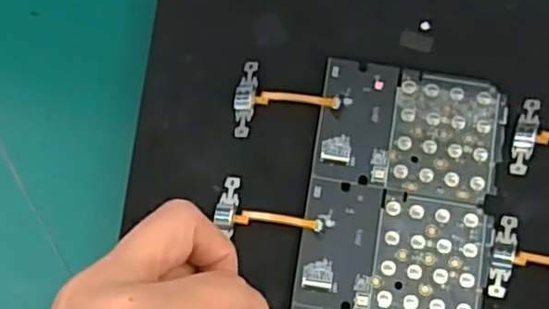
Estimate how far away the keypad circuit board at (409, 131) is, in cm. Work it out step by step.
Endpoints: (319, 115), (503, 146)
True size ≈ 8.2 cm
Size in the image = sqrt((503 - 319)^2 + (146 - 115)^2) = 187 px
Focal length ≈ 660 px
Depth = focal length * true size / size in the image = 660 * 8.2 / 187 = 28.9 cm
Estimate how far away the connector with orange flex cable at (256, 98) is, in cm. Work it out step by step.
Endpoints: (232, 132), (341, 99)
True size ≈ 5.0 cm
Size in the image = sqrt((341 - 232)^2 + (132 - 99)^2) = 114 px
Depth = focal length * true size / size in the image = 660 * 5.0 / 114 = 28.9 cm
